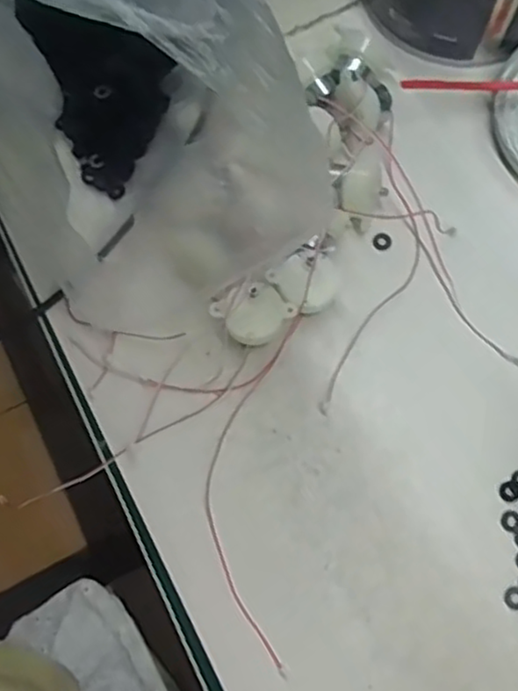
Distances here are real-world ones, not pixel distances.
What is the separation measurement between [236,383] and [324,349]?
0.169ft

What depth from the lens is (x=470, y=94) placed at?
419mm

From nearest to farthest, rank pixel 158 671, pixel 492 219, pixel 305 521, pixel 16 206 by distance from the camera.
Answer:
pixel 16 206 < pixel 305 521 < pixel 492 219 < pixel 158 671

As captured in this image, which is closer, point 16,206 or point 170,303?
point 16,206

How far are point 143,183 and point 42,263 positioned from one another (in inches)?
2.86

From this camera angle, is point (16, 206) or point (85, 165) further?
point (85, 165)

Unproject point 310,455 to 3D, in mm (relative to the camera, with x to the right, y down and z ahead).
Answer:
(27, 57, 368)

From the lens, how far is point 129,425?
0.372 m

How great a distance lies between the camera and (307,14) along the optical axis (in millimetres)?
442

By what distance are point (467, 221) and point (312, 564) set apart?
211 millimetres

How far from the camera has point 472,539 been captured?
358mm

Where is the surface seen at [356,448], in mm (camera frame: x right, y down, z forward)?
(51, 53, 369)

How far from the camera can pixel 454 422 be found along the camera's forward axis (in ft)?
1.225

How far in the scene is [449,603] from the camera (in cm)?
34.8

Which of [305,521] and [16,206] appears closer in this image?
[16,206]

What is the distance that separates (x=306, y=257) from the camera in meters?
0.371

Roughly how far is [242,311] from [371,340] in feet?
0.242

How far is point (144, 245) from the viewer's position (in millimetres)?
378

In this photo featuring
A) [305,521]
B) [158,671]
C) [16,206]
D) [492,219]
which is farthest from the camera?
[158,671]

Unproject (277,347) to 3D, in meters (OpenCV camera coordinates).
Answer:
(0.010, 0.001, 0.382)

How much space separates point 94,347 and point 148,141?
12.7 cm

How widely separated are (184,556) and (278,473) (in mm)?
62

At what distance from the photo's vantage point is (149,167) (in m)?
0.392
